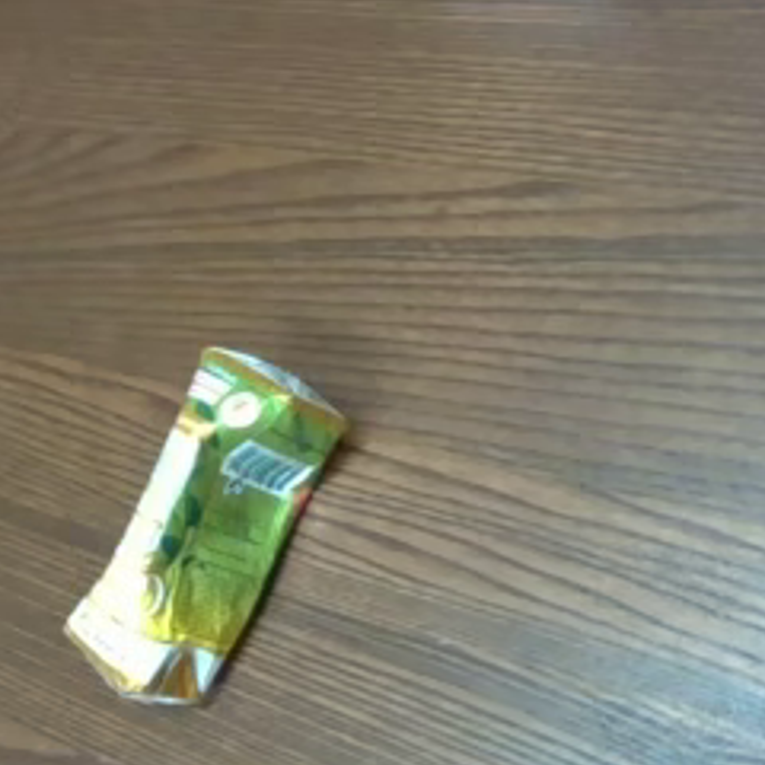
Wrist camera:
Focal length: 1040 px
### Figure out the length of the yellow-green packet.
5.3 in

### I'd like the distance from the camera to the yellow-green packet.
15.2 in

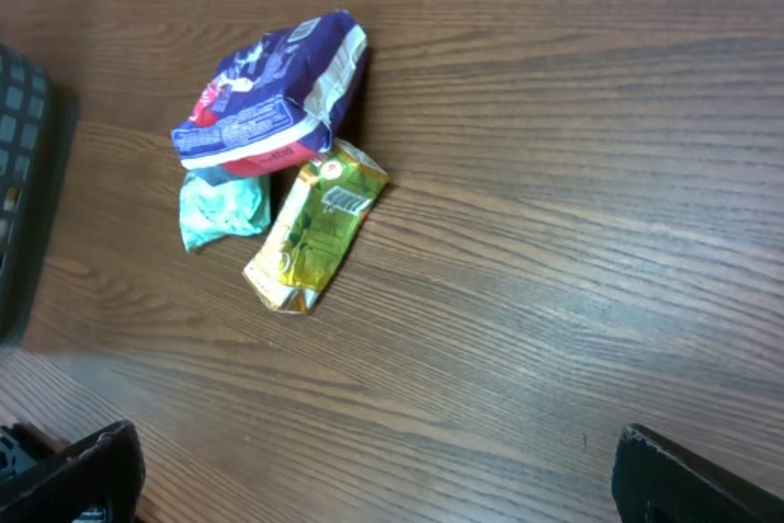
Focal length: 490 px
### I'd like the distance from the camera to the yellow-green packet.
13.8 in

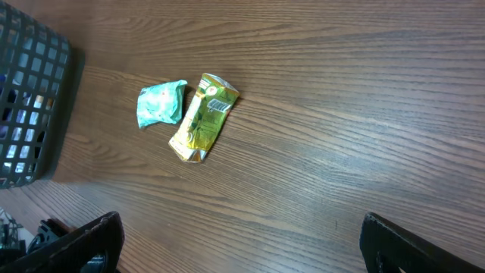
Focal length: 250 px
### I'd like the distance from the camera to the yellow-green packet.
14.0 in

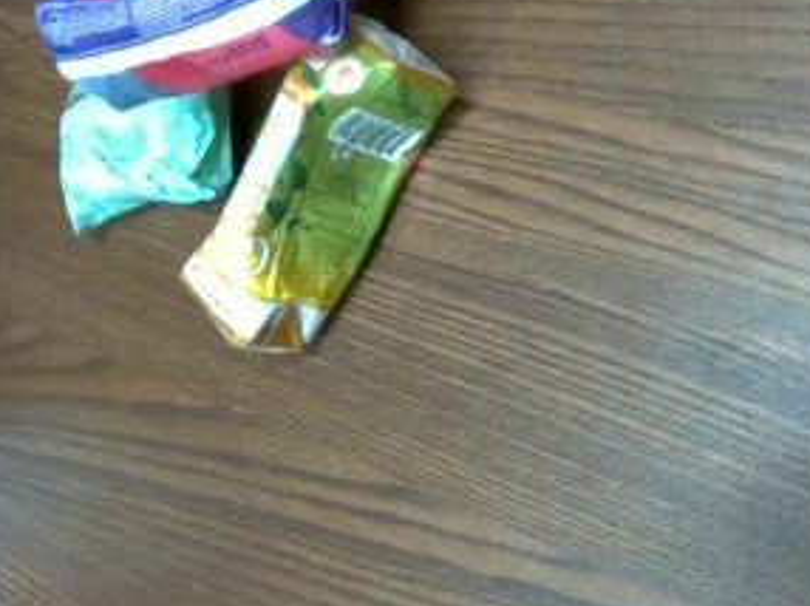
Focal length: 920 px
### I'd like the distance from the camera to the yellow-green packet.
13.4 in

